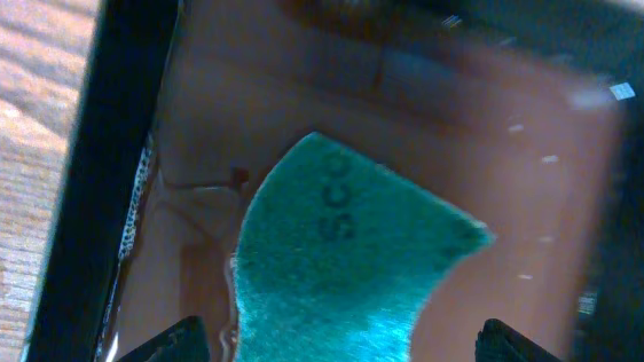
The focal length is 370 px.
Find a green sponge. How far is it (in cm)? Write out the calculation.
Location: (354, 241)
Opposite edges: (236, 255), (409, 341)
Span in pixels = √((409 - 236)² + (341 - 255)²) = 193 px
Actual span ≈ 6.3 cm
Depth = focal length × actual span / span in pixels = 370 × 6.3 / 193 = 12.1 cm
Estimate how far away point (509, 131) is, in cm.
14.2
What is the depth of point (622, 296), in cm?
13.7
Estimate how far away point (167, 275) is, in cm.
12.3
